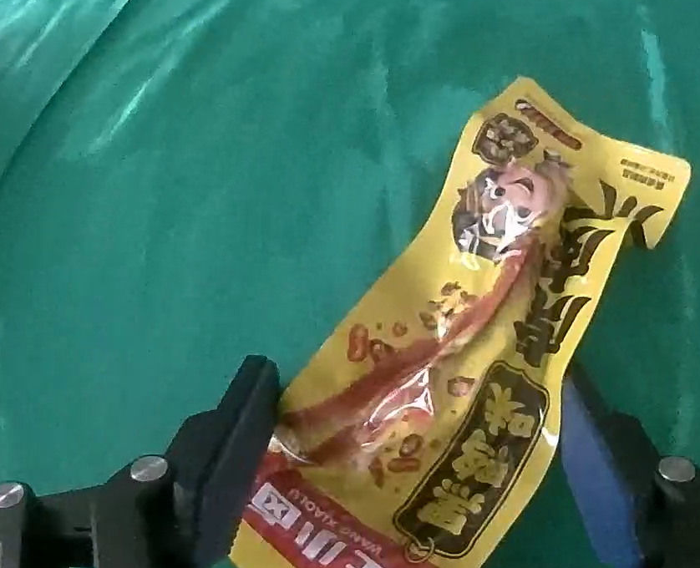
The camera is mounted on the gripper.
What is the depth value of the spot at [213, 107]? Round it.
17 cm

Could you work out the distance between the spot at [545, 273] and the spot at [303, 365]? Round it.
7 cm

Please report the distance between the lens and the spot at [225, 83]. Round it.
17 cm

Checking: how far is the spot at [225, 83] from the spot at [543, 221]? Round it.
12 cm

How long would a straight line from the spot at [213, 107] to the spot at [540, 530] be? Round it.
17 cm

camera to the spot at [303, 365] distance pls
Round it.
13 cm

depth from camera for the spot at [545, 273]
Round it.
12 cm

